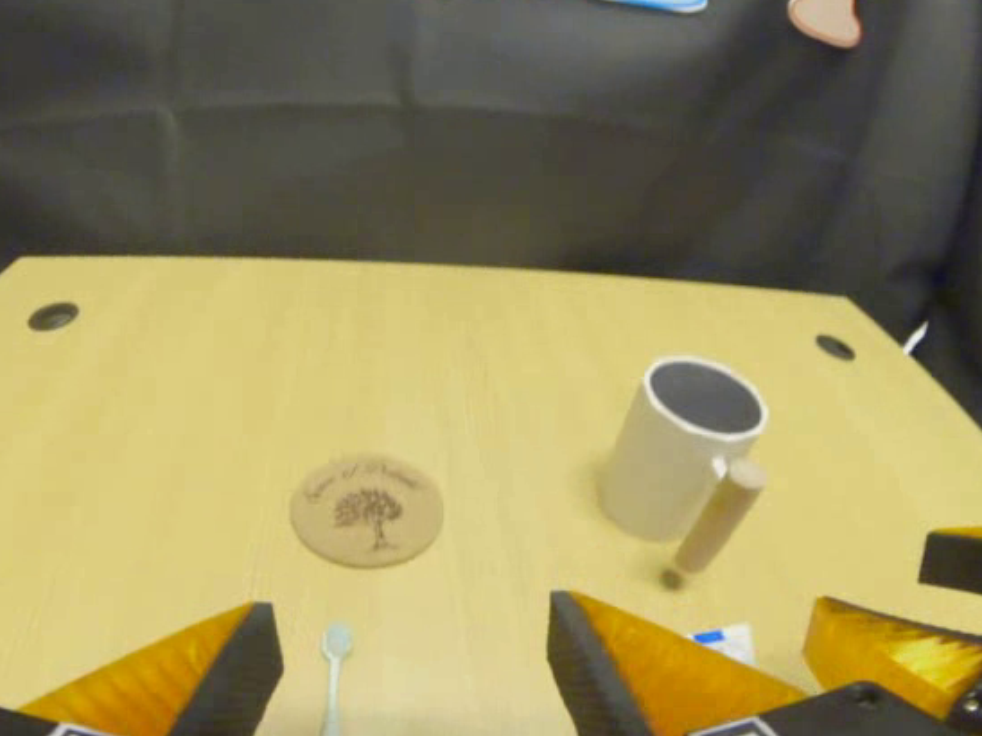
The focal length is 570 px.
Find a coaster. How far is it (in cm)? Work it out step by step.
Location: (363, 507)
Edges: (289, 510), (442, 510)
Apparent size = 442 - 289 = 153 px
Actual size: about 9.4 cm
Distance from the camera = focal length * actual size / apparent size = 570 * 9.4 / 153 = 35.0 cm
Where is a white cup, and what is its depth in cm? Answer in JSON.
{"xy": [650, 471], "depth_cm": 31.5}
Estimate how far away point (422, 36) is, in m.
0.564
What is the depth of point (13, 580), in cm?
25.3
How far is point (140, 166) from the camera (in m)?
0.666
